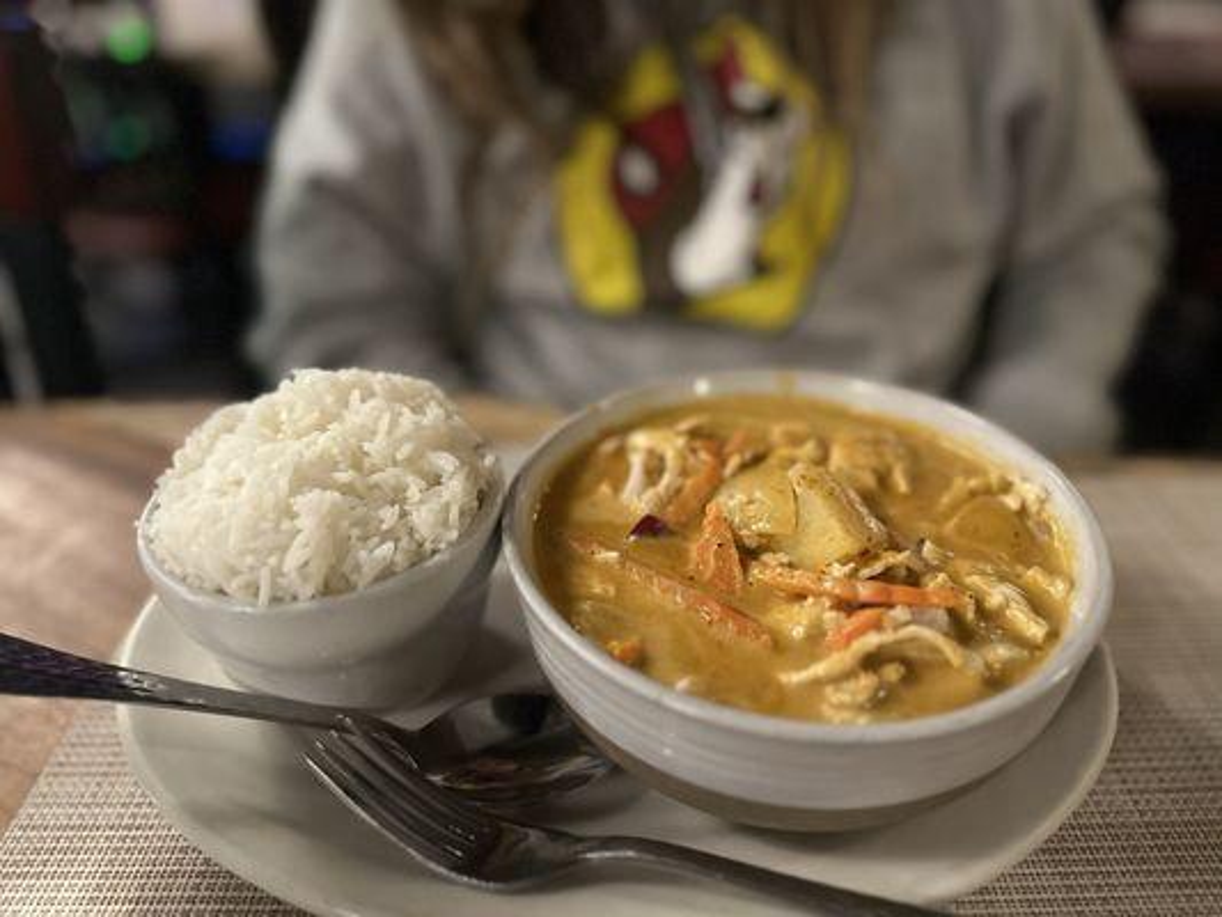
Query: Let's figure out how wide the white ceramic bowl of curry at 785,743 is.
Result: 13.9 centimetres wide.
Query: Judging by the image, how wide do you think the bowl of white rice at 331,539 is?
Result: Looks like 9.9 centimetres.
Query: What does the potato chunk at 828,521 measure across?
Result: Roughly 3.0 centimetres.
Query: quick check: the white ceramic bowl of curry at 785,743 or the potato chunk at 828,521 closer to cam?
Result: The white ceramic bowl of curry is nearer the lens.
